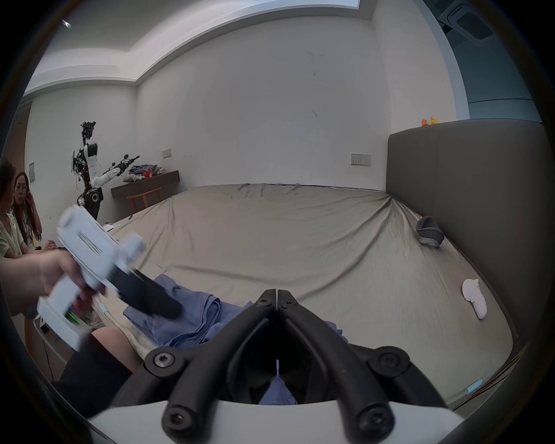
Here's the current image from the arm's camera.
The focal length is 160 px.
Query: How far is pixel [210, 200] from me, looking through this camera in millimetres?
Result: 1116 mm or so.
Query: Which would the camera see as farther away: pixel [186, 99] or pixel [327, 234]?
Result: My answer is pixel [186, 99].
Query: Please tell me the depth of pixel [310, 84] as seen from the camera. Give it in millimetres.
Result: Looks like 1075 mm.
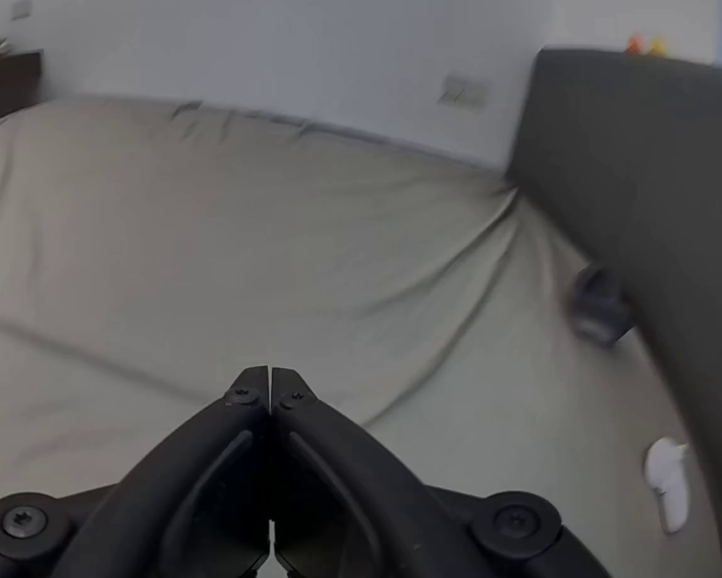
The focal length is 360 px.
Query: How far is pixel [539, 263] from me, looking through this camera in millimetres?
Result: 725 mm or so.
Query: Which would the camera see as farther away: pixel [71, 162] or pixel [157, 72]?
Result: My answer is pixel [157, 72].
Query: Please tell me the depth of pixel [43, 141] as seen from the camera. Give it in millimetres.
Result: Looks like 660 mm.
